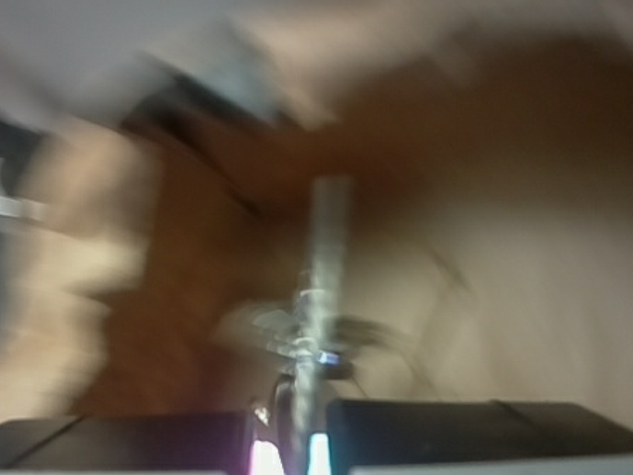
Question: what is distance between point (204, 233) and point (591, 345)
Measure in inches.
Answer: 5.7 inches

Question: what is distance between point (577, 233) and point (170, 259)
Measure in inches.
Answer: 5.8 inches

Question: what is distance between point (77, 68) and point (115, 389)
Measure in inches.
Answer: 6.4 inches

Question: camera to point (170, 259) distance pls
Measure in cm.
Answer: 16.9 centimetres

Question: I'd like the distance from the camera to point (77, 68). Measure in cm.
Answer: 22.5 centimetres

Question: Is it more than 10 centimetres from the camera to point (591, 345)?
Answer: Yes

